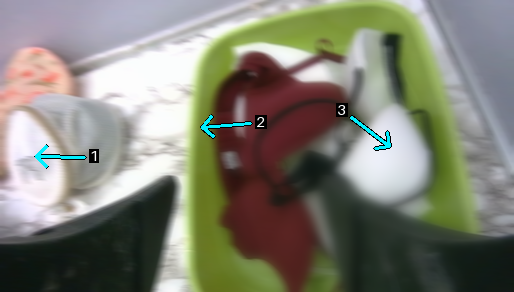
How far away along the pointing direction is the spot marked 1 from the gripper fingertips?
6.0 inches
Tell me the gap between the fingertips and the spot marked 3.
5.6 inches
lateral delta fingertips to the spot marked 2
2.5 inches to the left
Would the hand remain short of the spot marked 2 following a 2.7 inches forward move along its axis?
yes
